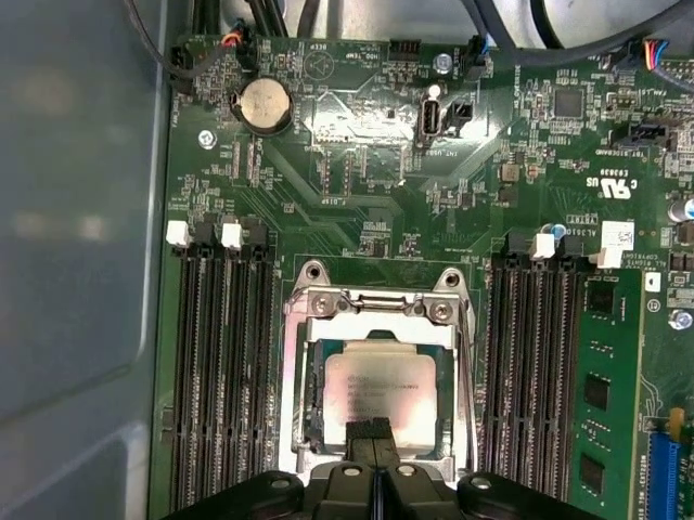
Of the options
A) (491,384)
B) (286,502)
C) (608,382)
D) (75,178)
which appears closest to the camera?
(286,502)

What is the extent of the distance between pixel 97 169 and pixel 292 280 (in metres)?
0.08

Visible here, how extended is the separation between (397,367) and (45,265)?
0.12m

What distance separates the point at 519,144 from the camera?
0.17 metres

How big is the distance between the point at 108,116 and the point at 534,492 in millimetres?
162

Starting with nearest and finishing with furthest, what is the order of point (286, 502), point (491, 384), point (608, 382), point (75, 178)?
1. point (286, 502)
2. point (75, 178)
3. point (608, 382)
4. point (491, 384)

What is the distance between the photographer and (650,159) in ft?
0.57

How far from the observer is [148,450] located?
174 millimetres

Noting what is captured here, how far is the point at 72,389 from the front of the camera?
0.415ft

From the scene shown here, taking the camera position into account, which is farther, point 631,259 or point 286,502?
point 631,259

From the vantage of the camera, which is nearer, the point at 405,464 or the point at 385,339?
the point at 405,464

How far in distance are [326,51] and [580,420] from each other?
17.6 cm

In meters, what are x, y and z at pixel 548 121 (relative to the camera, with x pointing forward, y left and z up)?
(0.173, -0.083, 0.058)

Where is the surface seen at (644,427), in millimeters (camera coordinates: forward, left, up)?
(171, -121, -66)

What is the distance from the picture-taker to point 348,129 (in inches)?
6.88

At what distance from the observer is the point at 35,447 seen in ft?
0.37

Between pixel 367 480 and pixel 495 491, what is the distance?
30mm

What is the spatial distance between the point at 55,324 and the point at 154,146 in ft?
0.27

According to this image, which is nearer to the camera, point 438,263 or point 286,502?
point 286,502

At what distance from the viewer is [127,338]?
0.16m

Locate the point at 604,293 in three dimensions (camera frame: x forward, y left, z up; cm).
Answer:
(15.3, -9.3, -1.0)

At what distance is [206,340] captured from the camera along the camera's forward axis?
0.17 m

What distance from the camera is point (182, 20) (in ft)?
0.60
